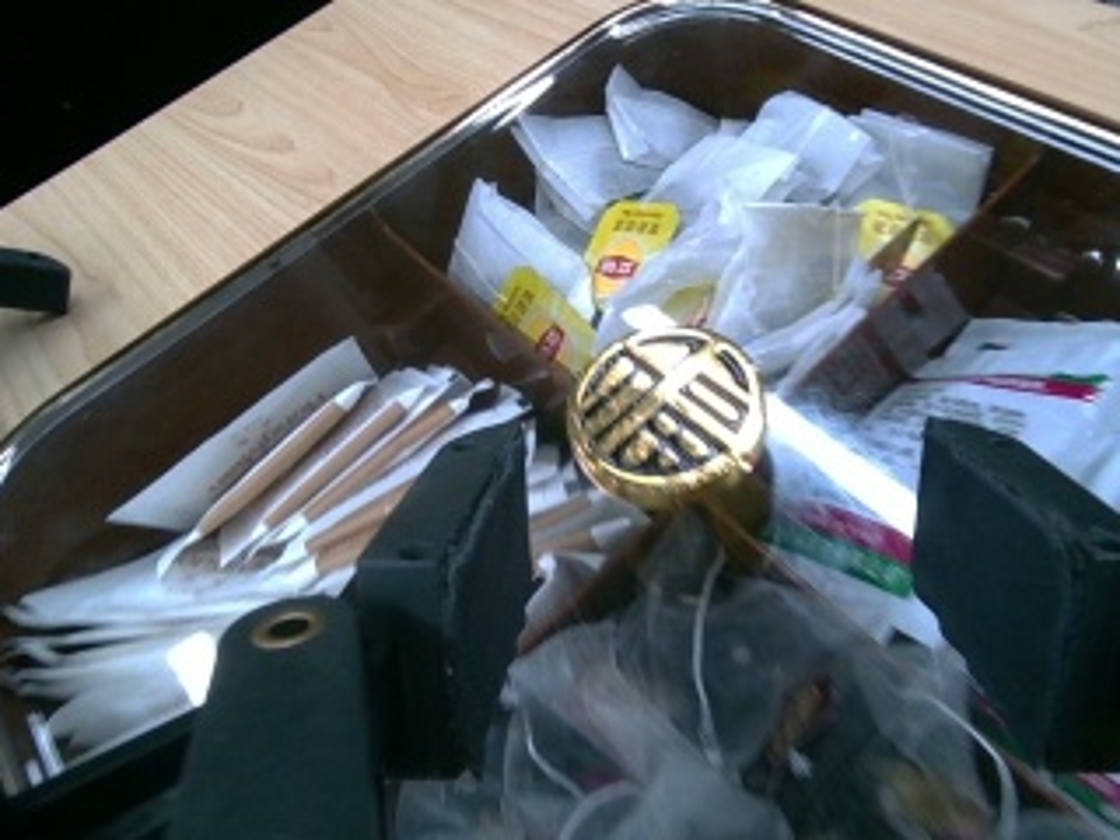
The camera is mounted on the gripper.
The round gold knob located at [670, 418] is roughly 1.3 in across.
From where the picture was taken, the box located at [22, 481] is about 6.8 in away.
